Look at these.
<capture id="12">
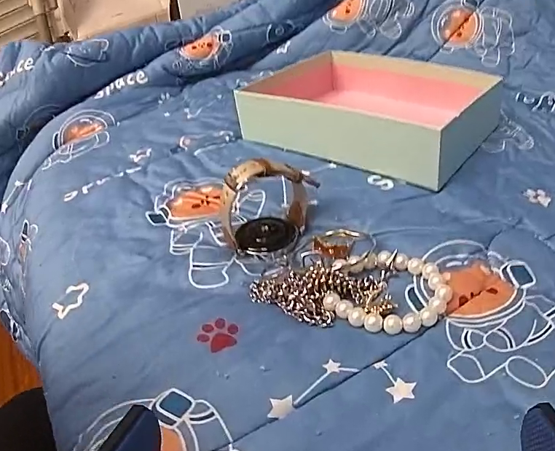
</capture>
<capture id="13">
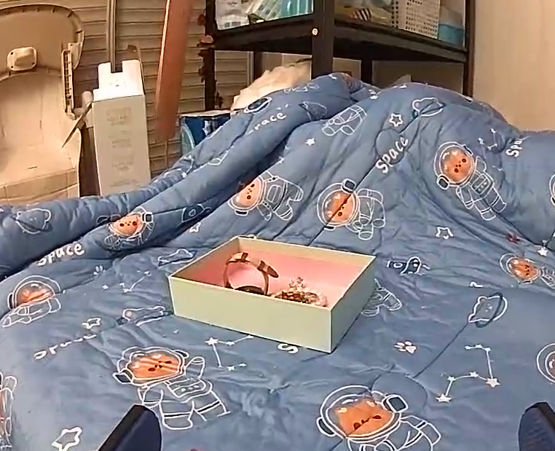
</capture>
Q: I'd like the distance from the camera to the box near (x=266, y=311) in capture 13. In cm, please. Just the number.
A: 44.4
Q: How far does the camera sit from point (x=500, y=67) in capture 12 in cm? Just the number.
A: 46.6
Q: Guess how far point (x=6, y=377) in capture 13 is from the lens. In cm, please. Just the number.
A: 37.9
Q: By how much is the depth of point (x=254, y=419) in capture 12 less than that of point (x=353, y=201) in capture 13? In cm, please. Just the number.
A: 49.9
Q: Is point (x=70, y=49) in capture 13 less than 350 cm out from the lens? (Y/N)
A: Y
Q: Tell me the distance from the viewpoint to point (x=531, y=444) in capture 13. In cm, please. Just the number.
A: 8.9
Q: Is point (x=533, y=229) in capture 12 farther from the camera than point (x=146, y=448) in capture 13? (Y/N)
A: Y
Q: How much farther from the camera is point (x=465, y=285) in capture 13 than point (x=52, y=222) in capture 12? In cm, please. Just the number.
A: 21.0
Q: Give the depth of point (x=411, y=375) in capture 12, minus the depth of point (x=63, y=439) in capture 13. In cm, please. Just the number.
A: -10.9
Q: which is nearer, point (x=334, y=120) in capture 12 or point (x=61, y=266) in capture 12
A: point (x=61, y=266) in capture 12
